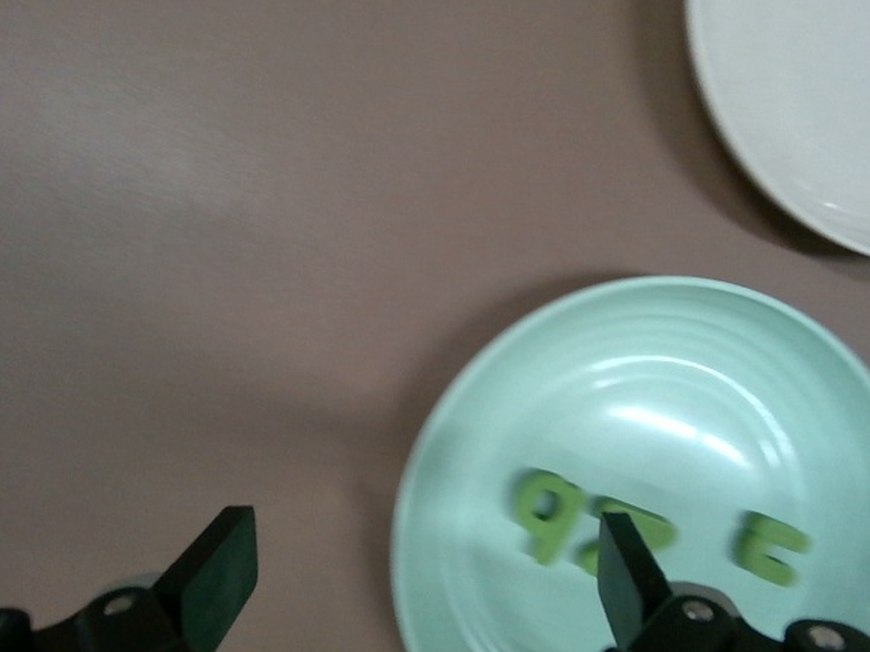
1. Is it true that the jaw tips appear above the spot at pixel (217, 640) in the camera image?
Yes
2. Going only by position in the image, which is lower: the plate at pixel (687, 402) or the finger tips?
The finger tips
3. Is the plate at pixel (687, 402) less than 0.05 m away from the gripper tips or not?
No
